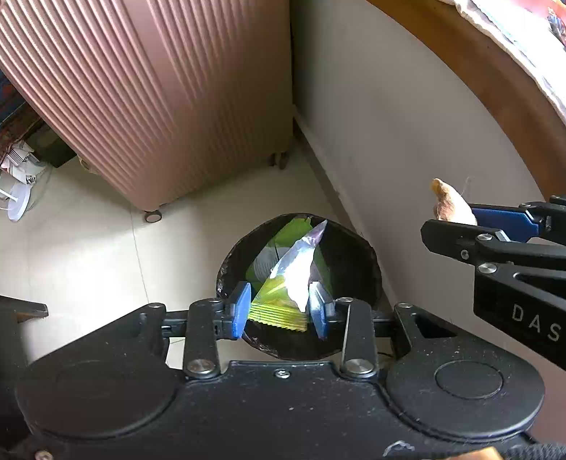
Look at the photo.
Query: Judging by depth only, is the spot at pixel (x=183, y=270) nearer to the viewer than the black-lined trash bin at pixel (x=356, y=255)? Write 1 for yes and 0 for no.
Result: 0
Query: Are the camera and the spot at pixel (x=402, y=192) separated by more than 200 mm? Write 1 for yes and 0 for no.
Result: 1
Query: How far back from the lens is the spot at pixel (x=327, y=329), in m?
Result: It's about 0.101 m away.
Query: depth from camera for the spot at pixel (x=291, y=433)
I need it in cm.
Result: Somewhere near 4.0 cm.
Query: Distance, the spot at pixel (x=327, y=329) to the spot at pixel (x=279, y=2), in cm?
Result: Best guess: 48.4 cm.
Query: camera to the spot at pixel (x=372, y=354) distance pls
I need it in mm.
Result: That's 65 mm.
